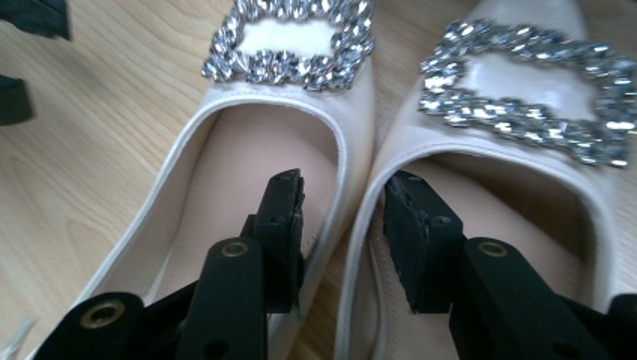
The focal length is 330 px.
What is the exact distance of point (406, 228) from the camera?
8.2 cm

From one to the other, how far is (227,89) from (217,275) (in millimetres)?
69

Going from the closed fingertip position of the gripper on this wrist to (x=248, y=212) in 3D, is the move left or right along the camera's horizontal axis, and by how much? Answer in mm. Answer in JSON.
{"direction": "left", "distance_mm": 40}

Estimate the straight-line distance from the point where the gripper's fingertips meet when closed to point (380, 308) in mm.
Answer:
44

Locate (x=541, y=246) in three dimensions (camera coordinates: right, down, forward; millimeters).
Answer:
(69, 21, 100)

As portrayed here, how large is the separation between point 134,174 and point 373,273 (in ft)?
0.428

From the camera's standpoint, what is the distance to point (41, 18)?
0.430 feet

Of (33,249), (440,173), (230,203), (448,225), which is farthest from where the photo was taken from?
(33,249)

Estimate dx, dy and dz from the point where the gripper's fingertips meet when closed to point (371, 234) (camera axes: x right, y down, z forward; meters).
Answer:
(0.011, 0.013, 0.006)

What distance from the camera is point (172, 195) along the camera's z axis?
138 millimetres

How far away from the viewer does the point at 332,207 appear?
92mm

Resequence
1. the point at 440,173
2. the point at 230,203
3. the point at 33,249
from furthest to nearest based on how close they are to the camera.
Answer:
the point at 33,249
the point at 230,203
the point at 440,173

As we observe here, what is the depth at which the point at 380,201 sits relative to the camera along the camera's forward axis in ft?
0.381

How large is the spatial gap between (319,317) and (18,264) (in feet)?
0.560

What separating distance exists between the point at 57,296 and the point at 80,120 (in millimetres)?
95

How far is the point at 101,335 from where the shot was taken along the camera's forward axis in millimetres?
51

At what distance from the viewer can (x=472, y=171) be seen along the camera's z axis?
112 mm

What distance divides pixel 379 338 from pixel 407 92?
10.1cm

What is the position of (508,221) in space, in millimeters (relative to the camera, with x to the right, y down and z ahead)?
(62, 14, 106)

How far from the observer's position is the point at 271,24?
0.116 m

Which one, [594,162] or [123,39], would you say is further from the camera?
[123,39]

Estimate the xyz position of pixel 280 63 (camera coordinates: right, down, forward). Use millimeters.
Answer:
(-12, -37, 104)

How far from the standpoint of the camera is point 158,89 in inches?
6.73

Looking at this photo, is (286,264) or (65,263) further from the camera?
(65,263)

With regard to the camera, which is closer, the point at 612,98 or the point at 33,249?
the point at 612,98

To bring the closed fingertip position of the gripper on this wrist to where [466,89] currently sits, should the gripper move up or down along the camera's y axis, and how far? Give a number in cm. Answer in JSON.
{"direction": "up", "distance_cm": 3.2}

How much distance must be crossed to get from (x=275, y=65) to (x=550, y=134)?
0.265 ft
